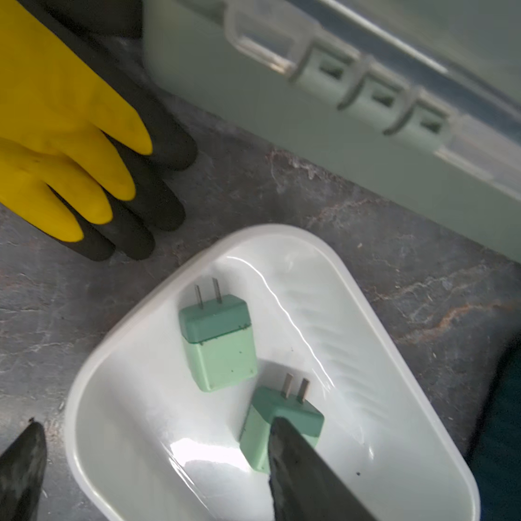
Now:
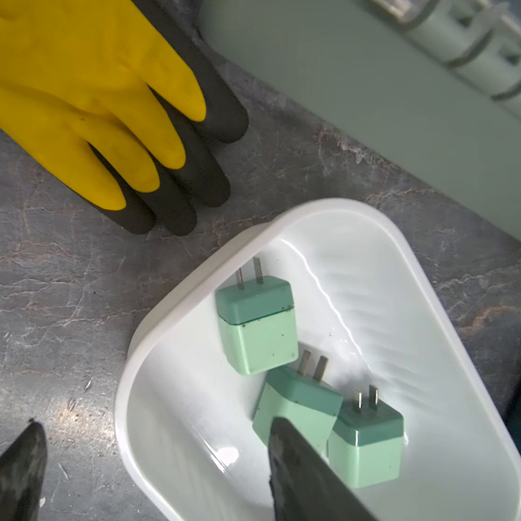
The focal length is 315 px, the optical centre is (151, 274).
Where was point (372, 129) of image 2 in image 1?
[313, 150]
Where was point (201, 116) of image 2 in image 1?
[148, 150]
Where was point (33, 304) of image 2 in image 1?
[4, 332]
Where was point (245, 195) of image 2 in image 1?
[201, 217]
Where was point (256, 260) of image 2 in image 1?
[214, 280]
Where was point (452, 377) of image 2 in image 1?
[403, 383]
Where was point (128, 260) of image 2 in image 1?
[93, 286]
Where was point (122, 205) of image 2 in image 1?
[80, 236]
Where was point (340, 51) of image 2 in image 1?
[260, 89]
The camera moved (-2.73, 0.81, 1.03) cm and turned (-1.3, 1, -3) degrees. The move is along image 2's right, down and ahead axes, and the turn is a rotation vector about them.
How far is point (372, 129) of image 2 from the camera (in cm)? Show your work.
Same point in image 1: (313, 150)
Lens distortion: small, but non-square pixels can throw off triangulation
Depth by eye ≈ 17.4 cm
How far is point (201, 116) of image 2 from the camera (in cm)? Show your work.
Same point in image 1: (148, 150)
Lens distortion: small, but non-square pixels can throw off triangulation
Depth by eye ≈ 16.4 cm
